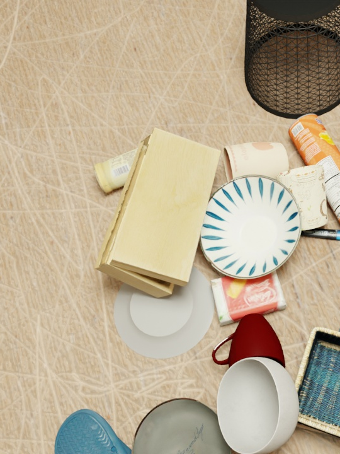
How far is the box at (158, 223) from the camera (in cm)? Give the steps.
Edge pixels: (188, 139), (135, 288)
Actual size: about 25.8 cm
Size in pixels = sqrt((188 - 135)^2 + (288 - 139)^2) = 158 px
Focal length: about 580 px
Depth = focal length * actual size / size in pixels = 580 * 25.8 / 158 = 94.7 cm
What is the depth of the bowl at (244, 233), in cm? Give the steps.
Edge pixels: (252, 175), (252, 279)
Actual size: about 17.5 cm
Size in pixels = 279 - 175 = 104 px
Depth = focal length * actual size / size in pixels = 580 * 17.5 / 104 = 97.6 cm
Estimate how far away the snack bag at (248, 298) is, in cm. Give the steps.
Edge pixels: (214, 304), (281, 286)
Actual size: about 11.4 cm
Size in pixels = sqrt((281 - 214)^2 + (304 - 286)^2) = 69 px
Depth = focal length * actual size / size in pixels = 580 * 11.4 / 69 = 95.8 cm
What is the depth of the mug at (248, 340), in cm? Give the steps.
Edge pixels: (211, 355), (284, 355)
Actual size: about 11.5 cm
Size in pixels = 284 - 211 = 73 px
Depth = focal length * actual size / size in pixels = 580 * 11.5 / 73 = 91.4 cm
